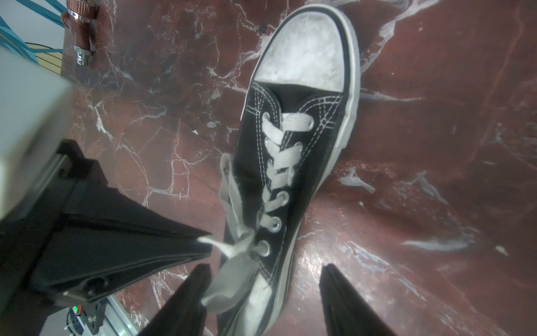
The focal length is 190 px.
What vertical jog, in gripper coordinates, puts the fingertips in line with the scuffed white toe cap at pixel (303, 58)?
0.091 metres up
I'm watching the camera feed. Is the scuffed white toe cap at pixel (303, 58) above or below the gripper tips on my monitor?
above
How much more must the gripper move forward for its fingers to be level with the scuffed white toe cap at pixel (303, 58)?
about 0.076 metres
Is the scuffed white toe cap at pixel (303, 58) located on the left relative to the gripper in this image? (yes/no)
no
